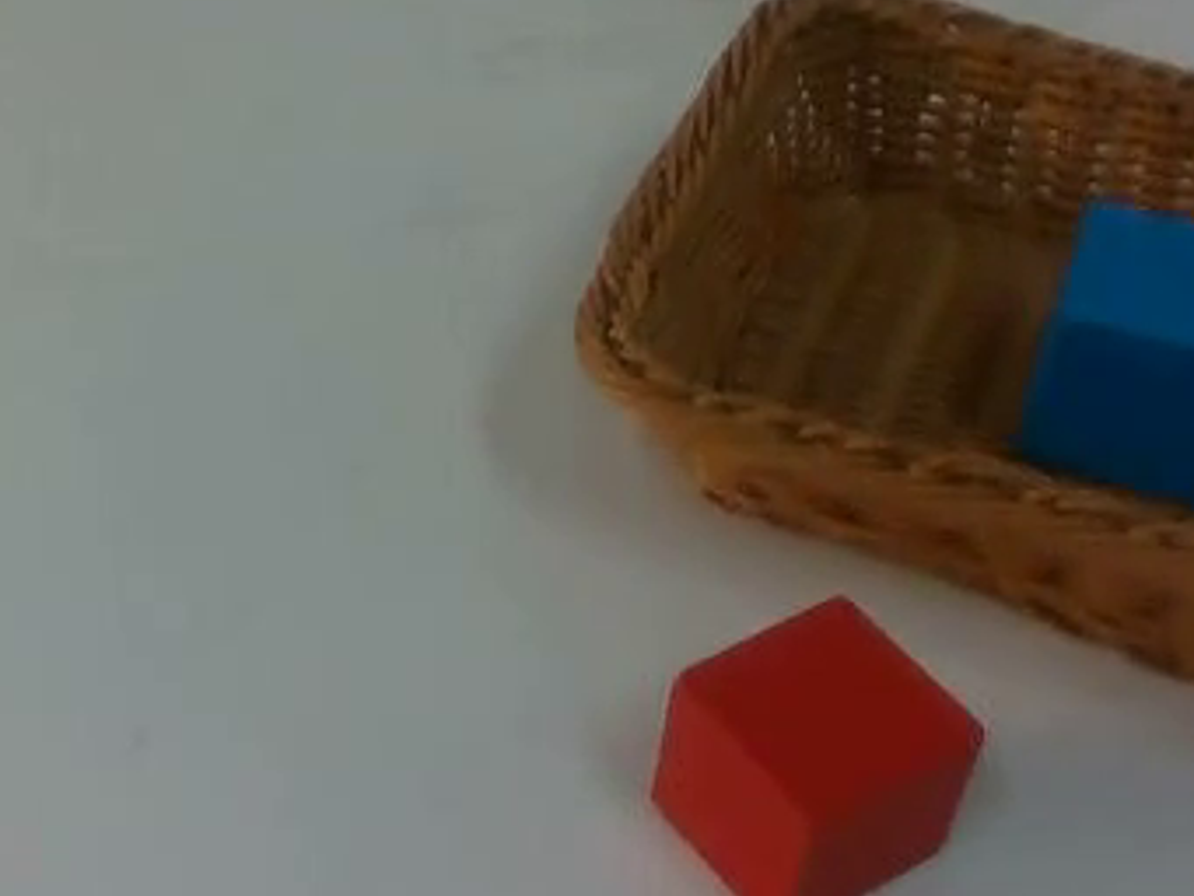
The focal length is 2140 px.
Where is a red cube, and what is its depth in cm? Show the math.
Location: (817, 764)
Opposite edges: (701, 860), (916, 665)
Size in pixels = sqrt((916 - 701)^2 + (860 - 665)^2) = 290 px
True size: about 6.6 cm
Depth = focal length * true size / size in pixels = 2140 * 6.6 / 290 = 48.7 cm
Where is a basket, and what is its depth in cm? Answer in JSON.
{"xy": [716, 418], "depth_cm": 52.6}
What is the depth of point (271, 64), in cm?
73.8
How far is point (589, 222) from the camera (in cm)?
67.6
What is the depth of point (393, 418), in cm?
61.1
